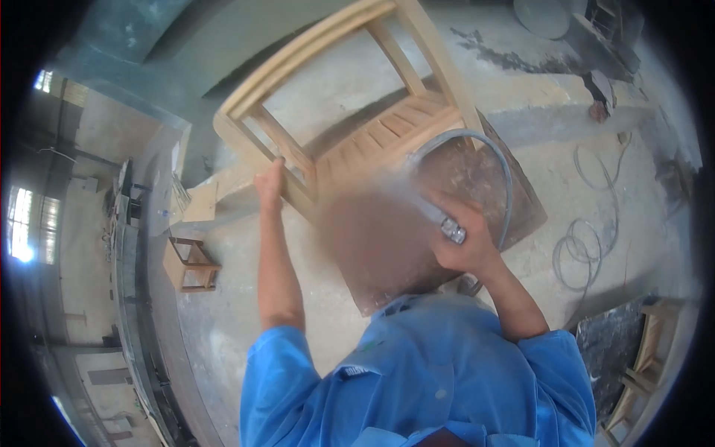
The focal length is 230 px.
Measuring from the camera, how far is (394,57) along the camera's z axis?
57.9 centimetres

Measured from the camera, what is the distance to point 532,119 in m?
0.900

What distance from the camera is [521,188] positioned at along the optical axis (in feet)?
2.034

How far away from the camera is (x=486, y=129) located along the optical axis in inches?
27.03

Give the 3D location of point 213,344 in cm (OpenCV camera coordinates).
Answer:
(-179.4, 146.6, 208.8)

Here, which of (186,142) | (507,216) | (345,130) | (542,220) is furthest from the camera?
(186,142)

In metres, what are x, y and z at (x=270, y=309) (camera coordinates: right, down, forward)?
(-0.144, 0.136, 0.332)

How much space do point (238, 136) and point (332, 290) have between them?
1.242 meters

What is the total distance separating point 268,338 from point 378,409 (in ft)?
0.623

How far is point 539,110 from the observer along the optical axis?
80.5cm

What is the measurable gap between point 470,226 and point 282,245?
12.93 inches

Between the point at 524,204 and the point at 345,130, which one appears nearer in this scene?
the point at 524,204

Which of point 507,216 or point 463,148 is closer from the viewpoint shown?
point 507,216

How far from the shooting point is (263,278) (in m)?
0.363

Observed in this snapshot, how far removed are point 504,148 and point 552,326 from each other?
120.3 cm

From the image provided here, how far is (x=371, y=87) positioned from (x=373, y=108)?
48.71 inches

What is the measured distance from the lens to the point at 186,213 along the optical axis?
60.37 inches

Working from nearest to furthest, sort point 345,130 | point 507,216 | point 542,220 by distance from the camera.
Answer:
point 507,216 → point 542,220 → point 345,130

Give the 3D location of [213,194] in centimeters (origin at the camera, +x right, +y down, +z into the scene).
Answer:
(-103.1, -21.3, 136.5)

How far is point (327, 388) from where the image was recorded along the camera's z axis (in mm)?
231

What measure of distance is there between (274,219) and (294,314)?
0.619ft

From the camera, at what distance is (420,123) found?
0.524 m
